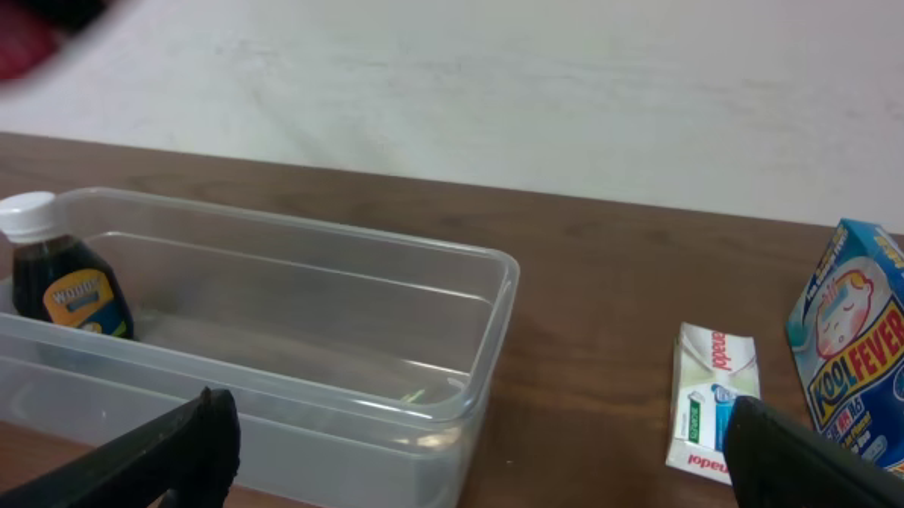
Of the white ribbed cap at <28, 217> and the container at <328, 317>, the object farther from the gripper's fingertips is the white ribbed cap.
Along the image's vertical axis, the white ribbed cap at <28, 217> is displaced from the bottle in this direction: up.
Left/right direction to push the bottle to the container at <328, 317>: right.
